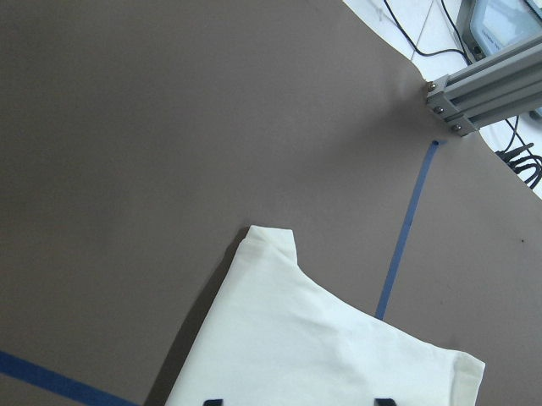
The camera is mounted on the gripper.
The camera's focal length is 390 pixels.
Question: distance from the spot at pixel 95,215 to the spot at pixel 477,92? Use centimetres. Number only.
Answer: 37.6

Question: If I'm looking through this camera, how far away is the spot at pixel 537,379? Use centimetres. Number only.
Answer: 47.1

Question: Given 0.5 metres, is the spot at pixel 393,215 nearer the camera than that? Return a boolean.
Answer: true

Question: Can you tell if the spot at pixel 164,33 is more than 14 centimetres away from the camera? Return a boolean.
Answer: true

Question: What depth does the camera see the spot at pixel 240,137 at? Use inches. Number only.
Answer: 12.5

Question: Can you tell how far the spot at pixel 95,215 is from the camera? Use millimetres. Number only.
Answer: 255

